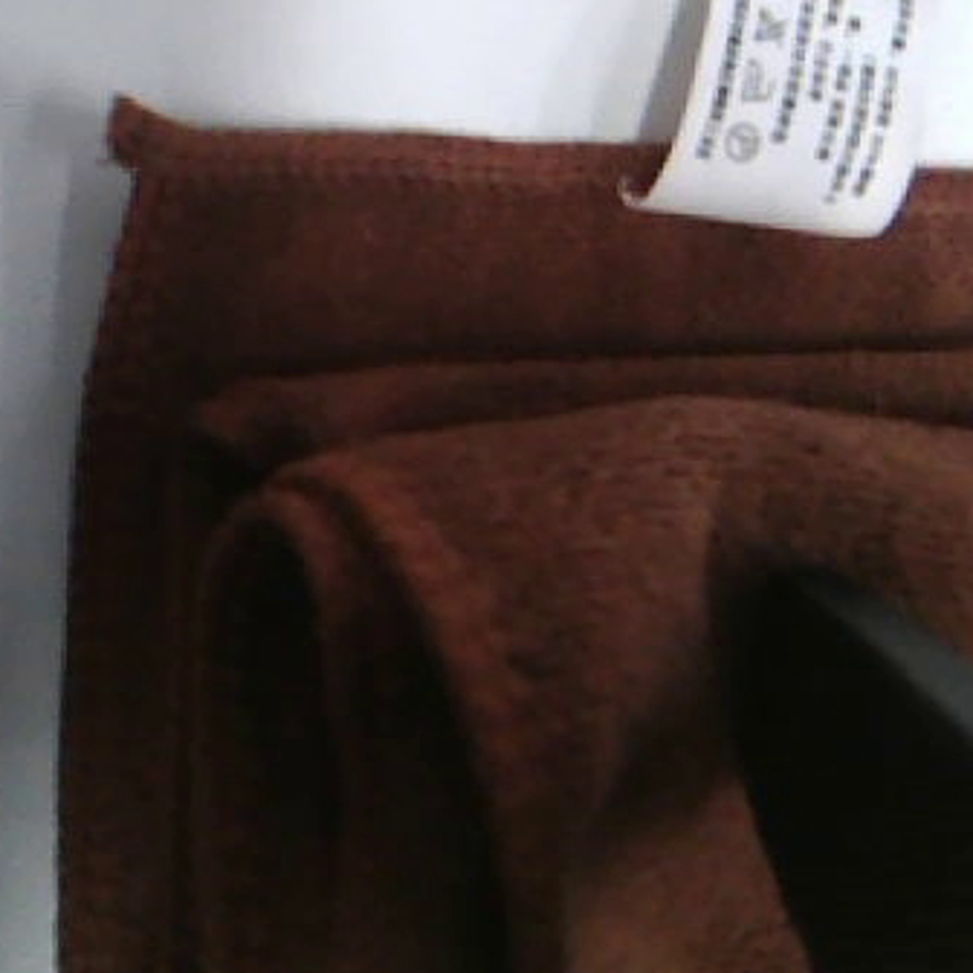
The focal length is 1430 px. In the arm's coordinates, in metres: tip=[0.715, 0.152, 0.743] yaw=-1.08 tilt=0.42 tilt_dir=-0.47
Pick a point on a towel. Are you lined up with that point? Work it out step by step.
Towel: pixel (432, 490)
Spot straight below the gripper: (320, 680)
Offset right in the picture: about 0.004 m
Offset up in the picture: about 0.020 m
Picture right, in the arm's axes = (cos(yaw), sin(yaw)) = (cos(-1.08), sin(-1.08)) = (0.471, -0.882)
Picture up, in the arm's axes = (-sin(yaw), cos(yaw)) = (0.882, 0.471)
Move = offset right * picture right + offset up * picture up = 0.004 * (0.471, -0.882) + 0.020 * (0.882, 0.471) = (0.020, 0.006) m
New position = tip + move = (0.715, 0.152) + (0.020, 0.006) = (0.735, 0.158) m
Distance to move = sqrt(0.020^2 + 0.006^2) = 0.021 m
Lined up (within 0.02 m)? 0.021 >= 0.02, so no
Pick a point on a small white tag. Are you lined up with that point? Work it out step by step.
Small white tag: pixel (800, 120)
Spot straight below the gripper: (320, 680)
Offset right in the picture: about 0.059 m
Offset up in the picture: about 0.048 m
Picture right, in the arm's axes = (cos(yaw), sin(yaw)) = (cos(-1.08), sin(-1.08)) = (0.471, -0.882)
Picture up, in the arm's axes = (-sin(yaw), cos(yaw)) = (0.882, 0.471)
Move = offset right * picture right + offset up * picture up = 0.059 * (0.471, -0.882) + 0.048 * (0.882, 0.471) = (0.070, -0.029) m
New position = tip + move = (0.715, 0.152) + (0.070, -0.029) = (0.785, 0.123) m
Distance to move = sqrt(0.070^2 + (-0.029)^2) = 0.076 m
Lined up (within 0.02 m)? 0.076 >= 0.02, so no
